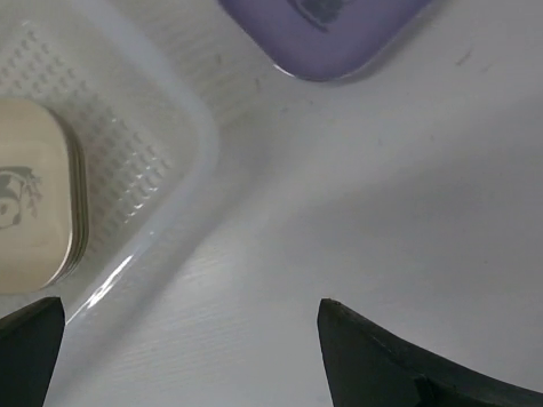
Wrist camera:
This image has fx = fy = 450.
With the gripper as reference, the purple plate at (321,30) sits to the right.
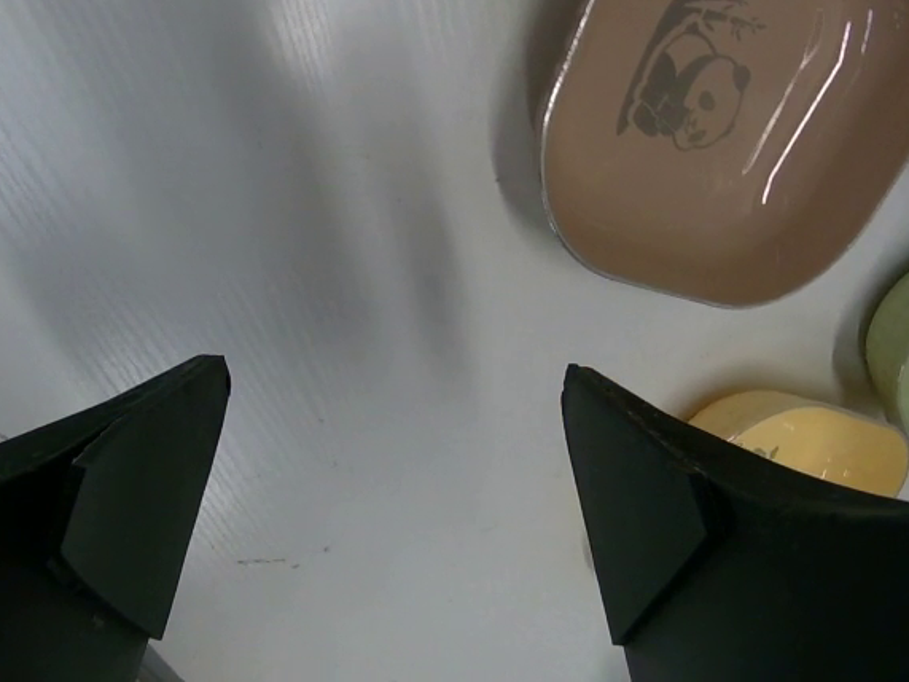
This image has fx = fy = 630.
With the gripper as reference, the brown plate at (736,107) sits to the right.
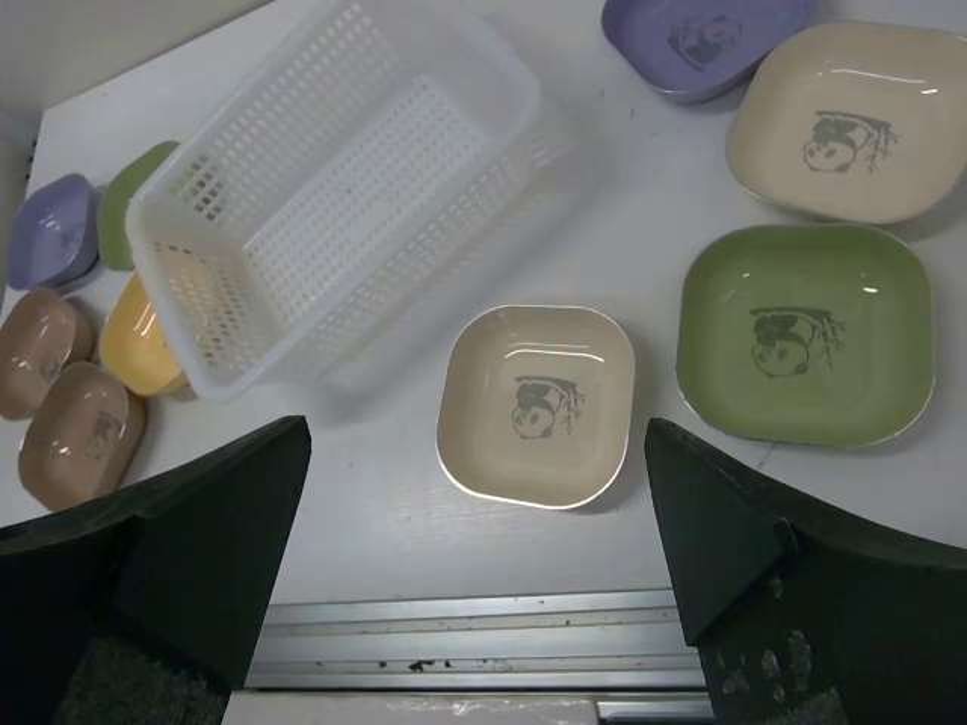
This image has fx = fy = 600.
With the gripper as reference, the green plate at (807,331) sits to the right.
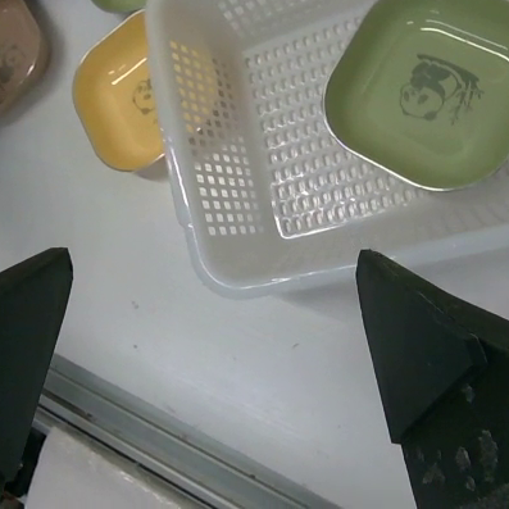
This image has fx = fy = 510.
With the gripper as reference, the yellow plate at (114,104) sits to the left.
